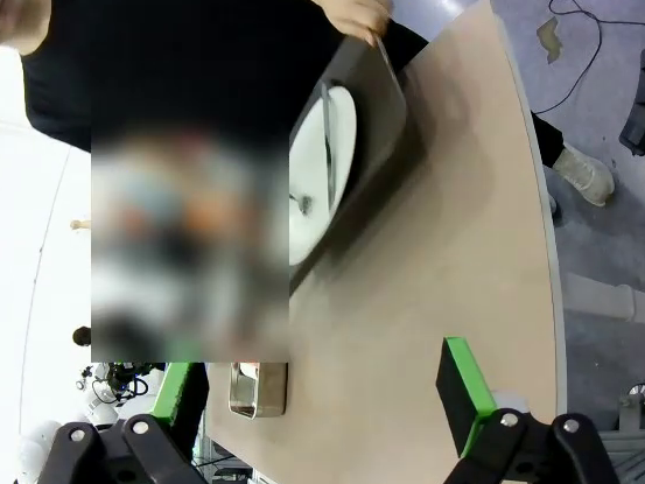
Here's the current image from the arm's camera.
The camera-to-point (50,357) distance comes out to 130 inches.
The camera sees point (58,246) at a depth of 136 inches.
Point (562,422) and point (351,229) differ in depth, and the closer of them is point (562,422).
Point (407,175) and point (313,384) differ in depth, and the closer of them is point (407,175).
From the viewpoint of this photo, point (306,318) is 27 inches away.
